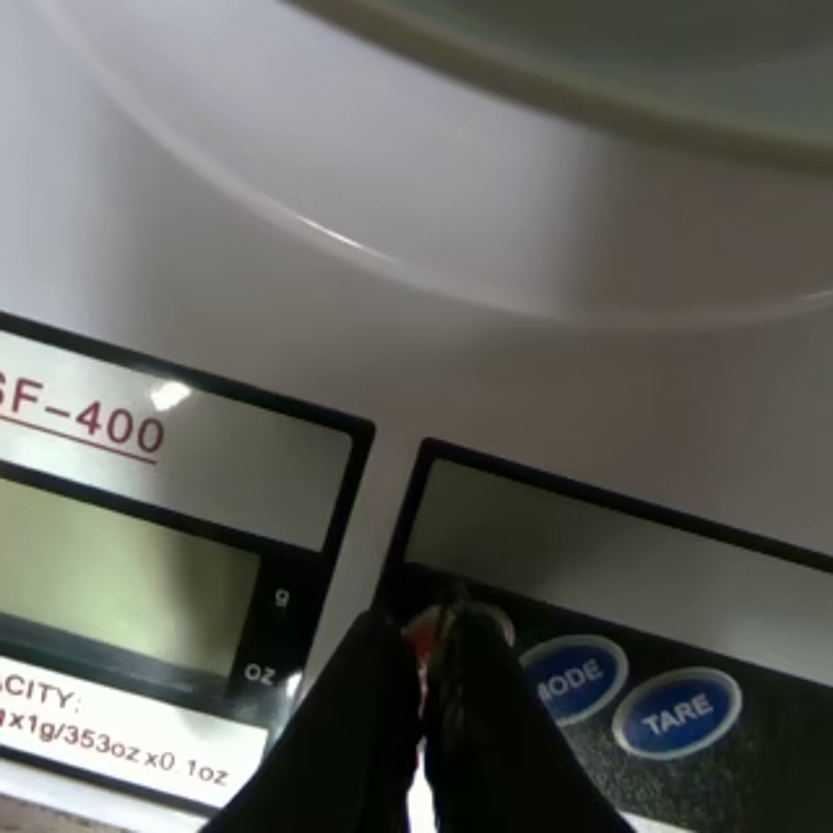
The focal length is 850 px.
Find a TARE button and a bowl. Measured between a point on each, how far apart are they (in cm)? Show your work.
TARE button: at (680, 722), depth ≈ 10.2 cm
Bowl: at (761, 3), depth ≈ 9.7 cm
Difference in the image plane ≈ 8.5 cm
Depth difference = 10.2 − 9.7 = 0.5 cm
Total distance = √(difference in the image plane² + depth difference²) = √(8.5² + 0.5²) = 8.5 cm
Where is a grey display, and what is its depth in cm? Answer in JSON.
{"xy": [45, 550], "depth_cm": 10.0}
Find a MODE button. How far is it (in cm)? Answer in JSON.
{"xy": [571, 680], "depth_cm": 10.1}
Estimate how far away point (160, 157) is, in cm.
9.2
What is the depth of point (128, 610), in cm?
10.1
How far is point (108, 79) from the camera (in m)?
0.091
